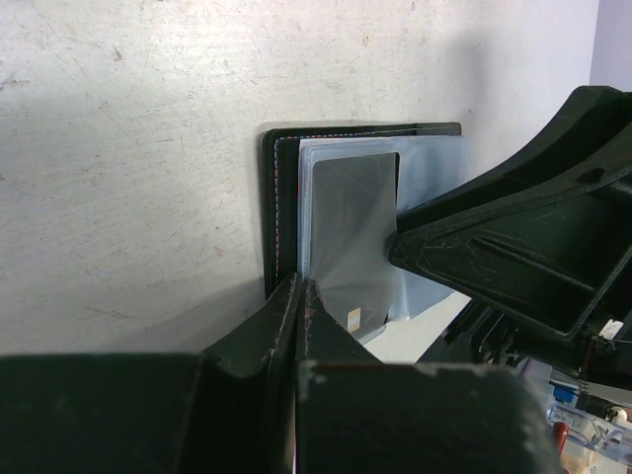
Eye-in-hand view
In this image, the depth of the grey credit card is roughly 158 mm.
To bring the tool in line with the grey credit card, nudge it right.
